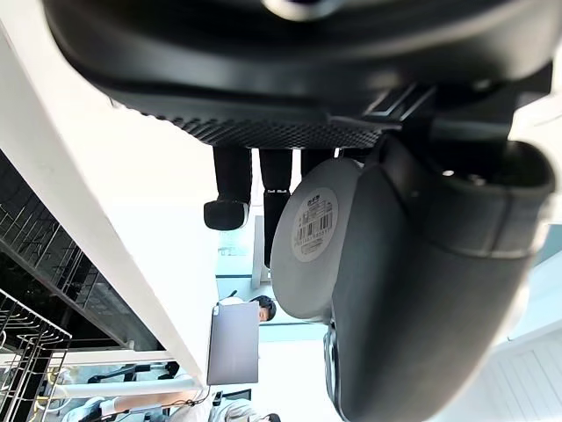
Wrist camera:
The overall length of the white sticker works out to 29 millimetres.
